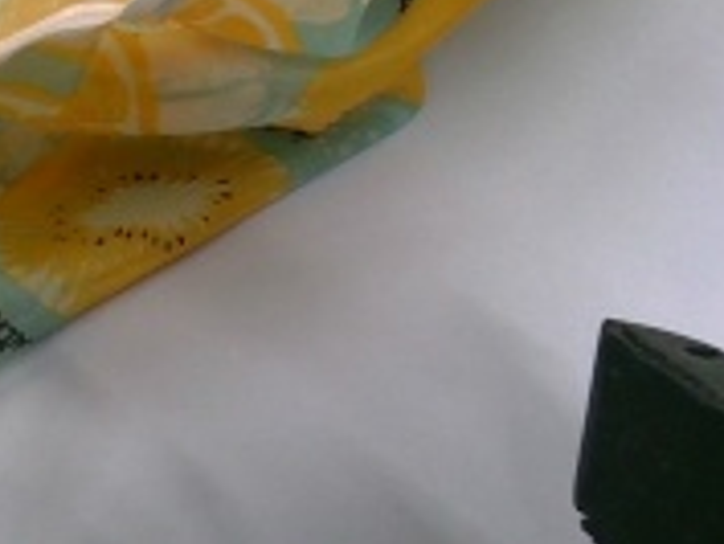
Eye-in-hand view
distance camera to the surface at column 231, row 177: 13.8 centimetres
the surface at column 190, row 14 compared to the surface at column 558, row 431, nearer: The surface at column 190, row 14
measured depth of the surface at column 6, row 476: 11.4 centimetres
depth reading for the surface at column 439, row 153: 15.4 centimetres
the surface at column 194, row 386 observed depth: 12.6 centimetres
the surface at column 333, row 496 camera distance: 12.3 centimetres
